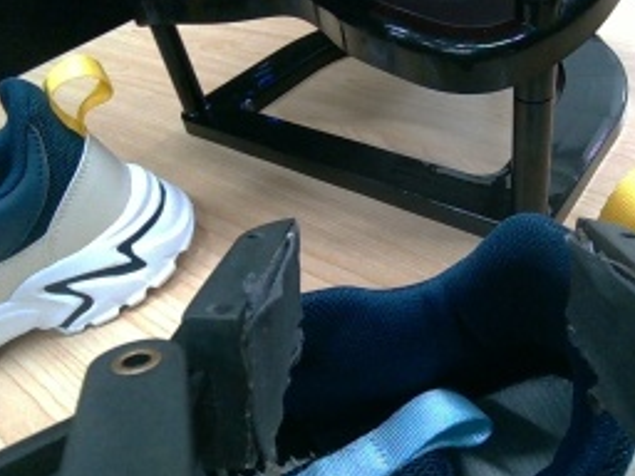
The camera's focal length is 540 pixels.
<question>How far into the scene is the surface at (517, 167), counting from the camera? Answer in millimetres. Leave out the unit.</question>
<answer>223</answer>
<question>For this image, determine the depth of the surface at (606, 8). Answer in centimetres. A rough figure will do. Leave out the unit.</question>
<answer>18</answer>
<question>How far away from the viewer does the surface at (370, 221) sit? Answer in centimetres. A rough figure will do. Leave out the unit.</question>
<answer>28</answer>
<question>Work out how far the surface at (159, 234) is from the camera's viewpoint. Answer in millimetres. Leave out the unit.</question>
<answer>273</answer>
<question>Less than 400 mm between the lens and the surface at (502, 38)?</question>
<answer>Yep</answer>
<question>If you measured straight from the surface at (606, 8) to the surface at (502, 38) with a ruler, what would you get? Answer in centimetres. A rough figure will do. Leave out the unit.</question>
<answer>4</answer>
